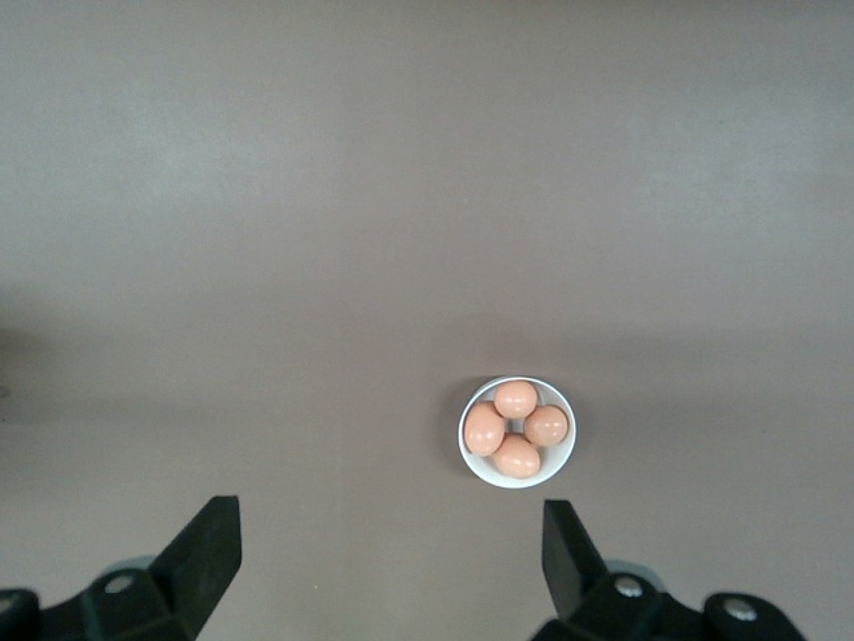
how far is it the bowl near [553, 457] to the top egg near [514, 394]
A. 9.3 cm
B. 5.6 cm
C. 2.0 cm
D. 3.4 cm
A. 9.3 cm
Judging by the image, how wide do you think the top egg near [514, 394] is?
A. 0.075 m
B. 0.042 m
B. 0.042 m
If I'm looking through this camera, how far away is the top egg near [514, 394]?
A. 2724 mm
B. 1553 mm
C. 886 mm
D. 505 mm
D. 505 mm
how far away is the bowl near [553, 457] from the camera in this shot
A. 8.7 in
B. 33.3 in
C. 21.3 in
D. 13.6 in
C. 21.3 in
